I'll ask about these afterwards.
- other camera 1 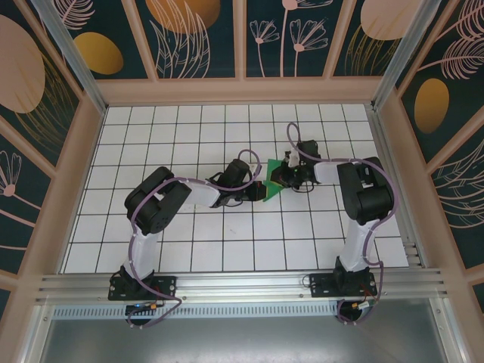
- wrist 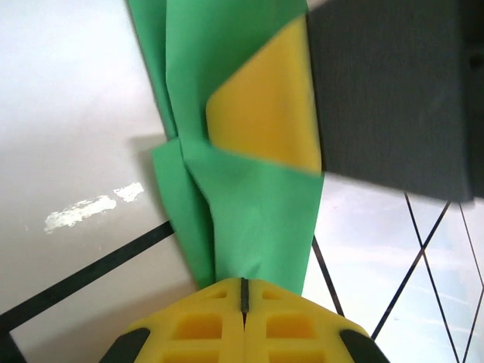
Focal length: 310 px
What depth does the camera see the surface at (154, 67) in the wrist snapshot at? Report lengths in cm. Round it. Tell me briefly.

It's about 9 cm away.

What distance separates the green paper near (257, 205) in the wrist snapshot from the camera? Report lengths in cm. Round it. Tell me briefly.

It's about 11 cm away.

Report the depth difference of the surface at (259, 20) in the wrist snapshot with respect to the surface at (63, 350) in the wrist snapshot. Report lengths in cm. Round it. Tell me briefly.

The surface at (259, 20) in the wrist snapshot sits 5 cm further back.

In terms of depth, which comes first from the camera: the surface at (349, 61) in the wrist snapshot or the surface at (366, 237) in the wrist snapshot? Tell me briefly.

The surface at (349, 61) in the wrist snapshot is closer to the camera.

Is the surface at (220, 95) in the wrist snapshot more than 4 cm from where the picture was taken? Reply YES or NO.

YES

